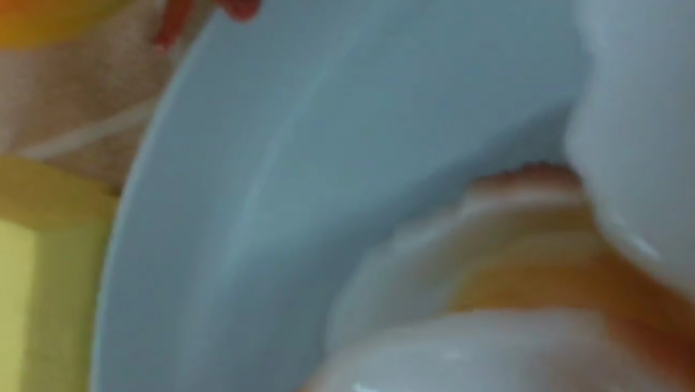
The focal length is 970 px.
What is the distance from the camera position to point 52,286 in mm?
135

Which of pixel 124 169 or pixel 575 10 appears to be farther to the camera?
pixel 124 169

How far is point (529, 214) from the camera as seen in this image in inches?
5.27

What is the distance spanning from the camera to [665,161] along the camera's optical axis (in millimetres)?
120

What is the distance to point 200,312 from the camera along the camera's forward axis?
14.8 centimetres

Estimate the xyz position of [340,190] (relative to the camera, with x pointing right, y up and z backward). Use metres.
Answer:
(-0.001, 0.001, -0.144)

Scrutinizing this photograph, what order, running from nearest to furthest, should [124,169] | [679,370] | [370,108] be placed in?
[679,370] → [370,108] → [124,169]

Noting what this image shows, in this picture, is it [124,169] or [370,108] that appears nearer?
[370,108]

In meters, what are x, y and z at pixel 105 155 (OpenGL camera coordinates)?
(-0.041, 0.007, -0.164)

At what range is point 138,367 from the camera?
144 millimetres

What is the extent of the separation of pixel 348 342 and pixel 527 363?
3.4 cm

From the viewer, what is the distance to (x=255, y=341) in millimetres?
150

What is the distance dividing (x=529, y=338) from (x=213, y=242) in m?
0.050

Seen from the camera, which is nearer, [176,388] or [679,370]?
[679,370]

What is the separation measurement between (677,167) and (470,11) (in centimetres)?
3.4

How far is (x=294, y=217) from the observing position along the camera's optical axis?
0.479ft

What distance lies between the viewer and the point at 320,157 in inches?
5.64

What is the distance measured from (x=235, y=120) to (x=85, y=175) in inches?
1.65

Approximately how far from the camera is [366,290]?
144 millimetres

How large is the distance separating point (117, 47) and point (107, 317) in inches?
1.88

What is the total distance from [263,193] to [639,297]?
0.055 m

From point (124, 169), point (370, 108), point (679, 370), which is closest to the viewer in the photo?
point (679, 370)

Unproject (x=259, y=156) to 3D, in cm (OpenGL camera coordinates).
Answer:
(-1.3, 0.6, -14.2)
